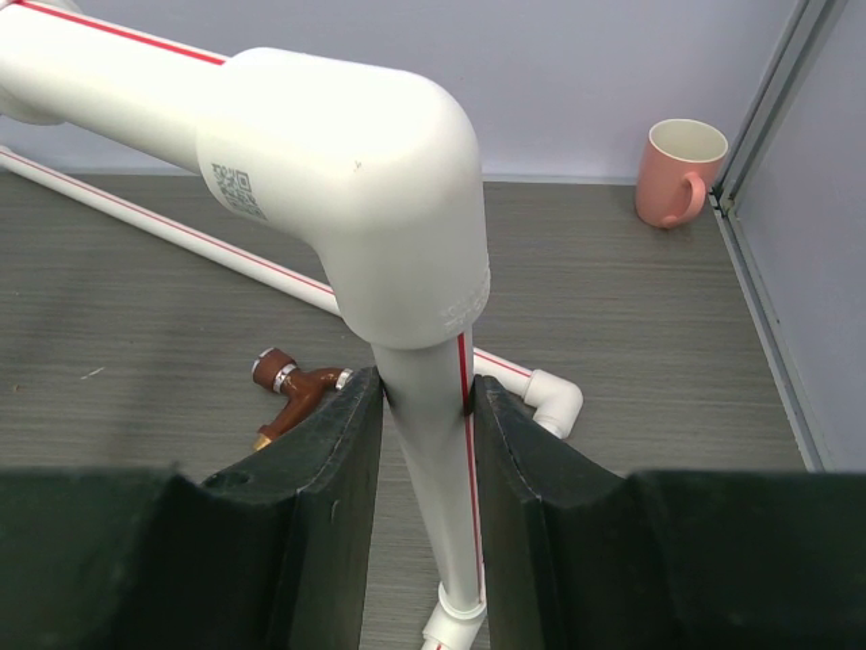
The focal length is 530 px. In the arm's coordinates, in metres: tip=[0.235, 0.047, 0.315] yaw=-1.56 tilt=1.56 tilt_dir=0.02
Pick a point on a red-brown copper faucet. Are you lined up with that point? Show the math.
Red-brown copper faucet: at (278, 373)
Going straight down, the gripper lands at: (425, 388)
Gap right in the picture ~ -0.159 m
Gap up in the picture ~ 0.192 m
Picture right, in the arm's axes = (cos(yaw), sin(yaw)) = (cos(-1.56), sin(-1.56)) = (0.011, -1.000)
Picture up, in the arm's axes = (-sin(yaw), cos(yaw)) = (1.000, 0.011)
Move = gap right * picture right + gap up * picture up = -0.159 * (0.011, -1.000) + 0.192 * (1.000, 0.011) = (0.190, 0.161) m
Target = tip + move = (0.235, 0.047) + (0.190, 0.161) = (0.425, 0.208) m
Distance to move = sqrt(0.190**2 + 0.161**2) = 0.249 m
Lined up (within 0.02 m)? 0.249 >= 0.02, so no
